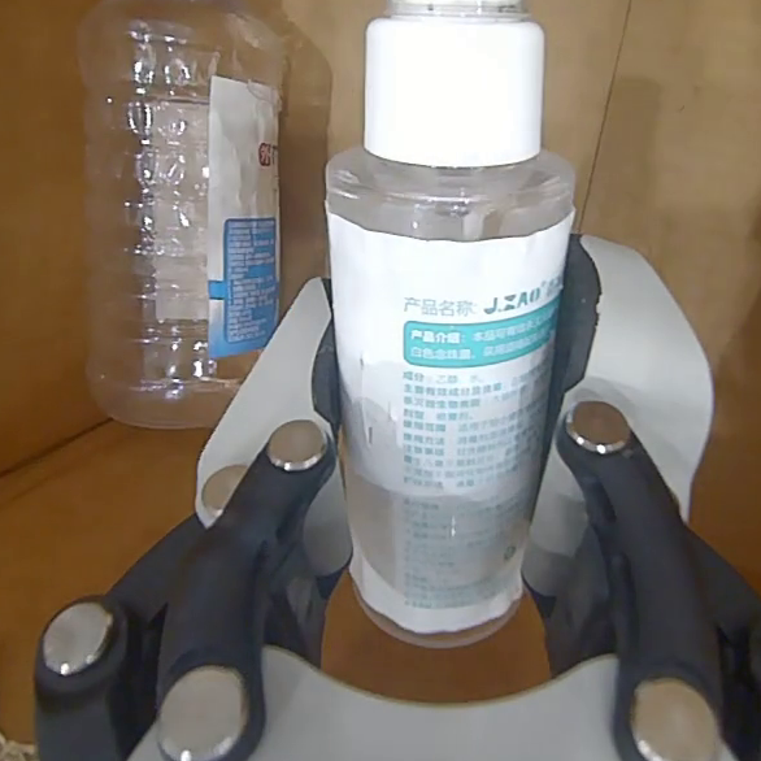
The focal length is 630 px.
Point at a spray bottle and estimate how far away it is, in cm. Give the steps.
Location: (451, 216)
Edges: (327, 208), (573, 208)
Size in the image = 573 - 327 = 246 px
Physical size: about 3.6 cm
Depth = focal length * physical size / size in the image = 630 * 3.6 / 246 = 9.2 cm
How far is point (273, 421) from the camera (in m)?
0.09
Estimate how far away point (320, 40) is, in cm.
23.2
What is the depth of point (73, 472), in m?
0.22
